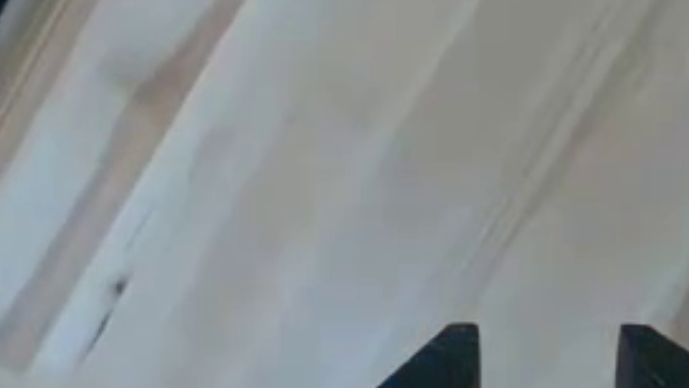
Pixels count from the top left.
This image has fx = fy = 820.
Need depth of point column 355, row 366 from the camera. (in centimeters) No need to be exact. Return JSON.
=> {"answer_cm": 37}
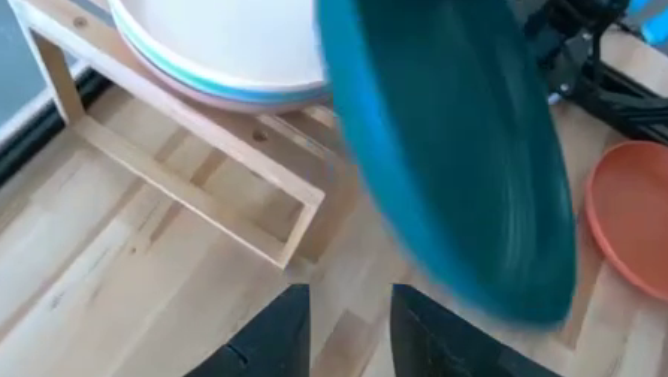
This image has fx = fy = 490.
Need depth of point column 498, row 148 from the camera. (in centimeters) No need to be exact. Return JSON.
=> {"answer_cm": 27}
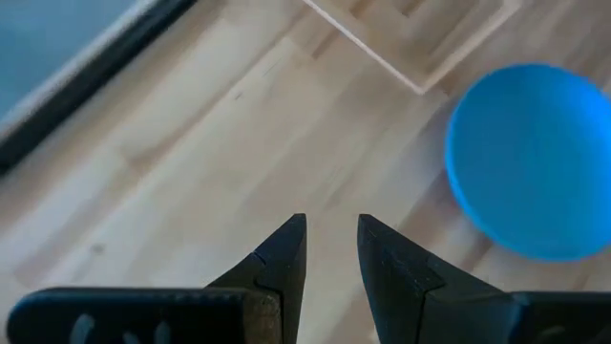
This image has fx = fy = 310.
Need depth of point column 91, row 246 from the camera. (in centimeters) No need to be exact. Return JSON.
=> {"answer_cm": 29}
